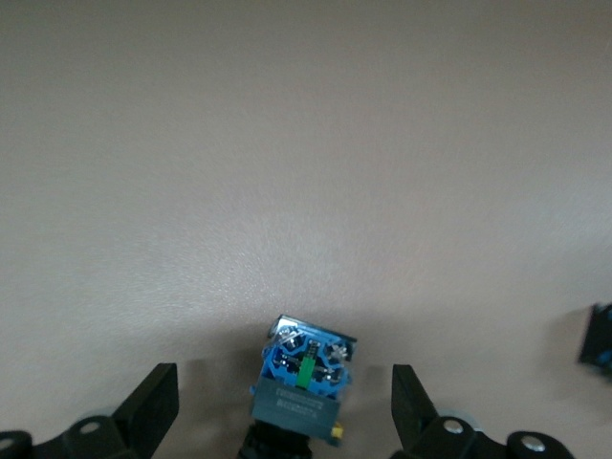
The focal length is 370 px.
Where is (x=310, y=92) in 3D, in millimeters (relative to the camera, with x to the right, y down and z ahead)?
(1, -76, 200)

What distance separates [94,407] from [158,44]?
180 mm

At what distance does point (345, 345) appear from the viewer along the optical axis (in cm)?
15.4

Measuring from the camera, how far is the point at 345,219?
0.611 ft

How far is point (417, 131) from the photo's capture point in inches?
7.93

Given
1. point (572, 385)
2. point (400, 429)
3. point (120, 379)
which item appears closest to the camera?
point (400, 429)

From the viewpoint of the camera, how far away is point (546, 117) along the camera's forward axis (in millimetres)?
213

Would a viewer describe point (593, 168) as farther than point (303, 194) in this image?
Yes

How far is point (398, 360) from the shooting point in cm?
17.4

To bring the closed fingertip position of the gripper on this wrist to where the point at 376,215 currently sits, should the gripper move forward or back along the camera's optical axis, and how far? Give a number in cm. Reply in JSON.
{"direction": "forward", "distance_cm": 2.4}

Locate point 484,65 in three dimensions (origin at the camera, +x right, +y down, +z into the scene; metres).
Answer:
(0.103, -0.099, 0.217)

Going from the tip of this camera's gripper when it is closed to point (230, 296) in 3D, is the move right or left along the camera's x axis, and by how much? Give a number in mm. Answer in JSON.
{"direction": "left", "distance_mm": 26}

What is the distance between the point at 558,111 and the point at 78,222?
26.6 cm

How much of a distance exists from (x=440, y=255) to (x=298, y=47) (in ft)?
0.449

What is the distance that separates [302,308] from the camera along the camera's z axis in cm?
17.5

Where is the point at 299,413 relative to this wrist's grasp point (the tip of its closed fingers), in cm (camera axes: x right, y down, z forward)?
(0.7, 0.7, -2.3)

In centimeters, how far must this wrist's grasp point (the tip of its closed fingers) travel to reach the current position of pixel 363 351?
3.8

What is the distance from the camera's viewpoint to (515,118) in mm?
210

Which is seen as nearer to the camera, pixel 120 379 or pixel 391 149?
pixel 120 379

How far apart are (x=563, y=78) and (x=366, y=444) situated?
0.233 metres

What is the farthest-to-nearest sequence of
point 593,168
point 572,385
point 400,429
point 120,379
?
point 593,168
point 572,385
point 120,379
point 400,429

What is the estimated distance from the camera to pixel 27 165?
0.573 ft

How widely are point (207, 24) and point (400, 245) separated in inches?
6.25

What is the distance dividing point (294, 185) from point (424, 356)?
4.11 inches

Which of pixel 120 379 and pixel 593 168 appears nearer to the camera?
pixel 120 379

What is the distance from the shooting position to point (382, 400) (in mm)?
171

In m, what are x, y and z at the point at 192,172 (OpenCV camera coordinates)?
(-0.057, -0.030, 0.183)
